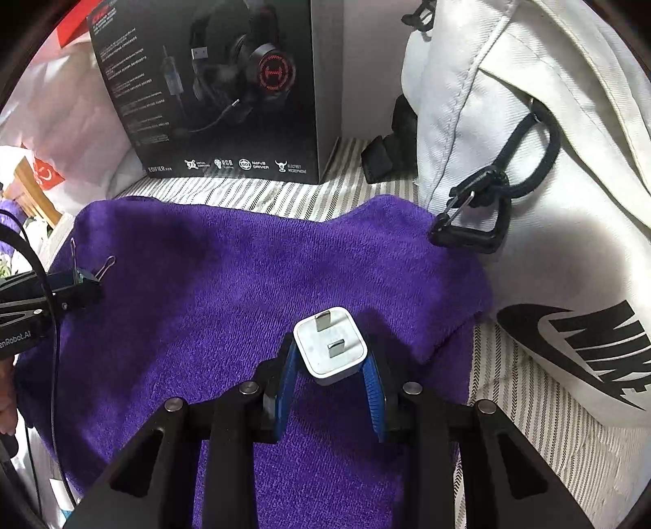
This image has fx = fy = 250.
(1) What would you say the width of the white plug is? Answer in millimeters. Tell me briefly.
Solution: It's about 25 millimetres across.
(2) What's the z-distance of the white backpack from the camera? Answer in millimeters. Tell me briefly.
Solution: That's 61 millimetres.
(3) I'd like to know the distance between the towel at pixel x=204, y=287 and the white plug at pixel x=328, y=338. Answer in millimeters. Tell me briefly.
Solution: Just about 92 millimetres.
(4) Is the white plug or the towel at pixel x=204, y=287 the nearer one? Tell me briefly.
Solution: The nearer one is the white plug.
